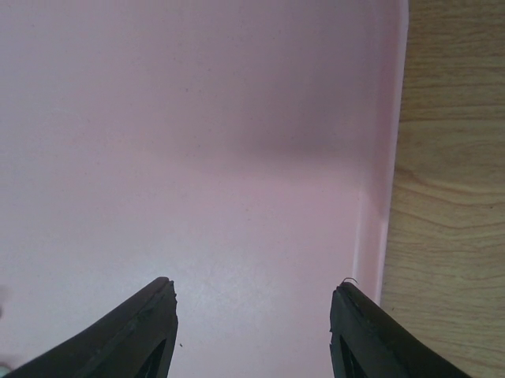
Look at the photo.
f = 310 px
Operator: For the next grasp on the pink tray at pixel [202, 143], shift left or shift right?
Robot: left
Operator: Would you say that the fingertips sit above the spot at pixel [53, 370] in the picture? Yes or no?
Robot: Yes.
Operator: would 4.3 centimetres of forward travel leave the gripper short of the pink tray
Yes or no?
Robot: Yes.
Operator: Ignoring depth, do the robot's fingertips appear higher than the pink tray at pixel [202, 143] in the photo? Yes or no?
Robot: No.
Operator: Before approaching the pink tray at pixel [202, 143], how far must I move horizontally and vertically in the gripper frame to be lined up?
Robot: 2.4 centimetres to the left, then 3.2 centimetres up.
